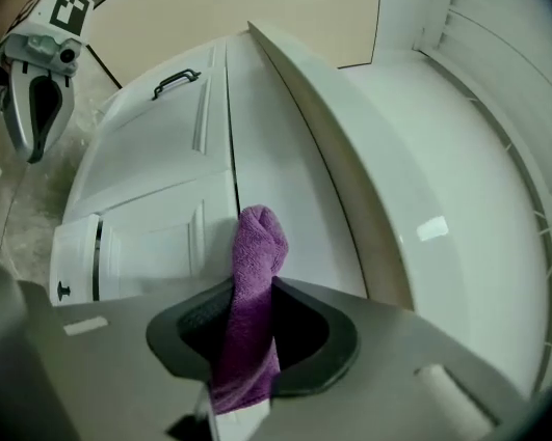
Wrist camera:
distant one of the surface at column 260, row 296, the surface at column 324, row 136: the surface at column 324, row 136
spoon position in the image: spoon not found
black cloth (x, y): no black cloth visible
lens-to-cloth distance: 0.107 m
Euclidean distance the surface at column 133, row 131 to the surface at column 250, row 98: 0.262 m
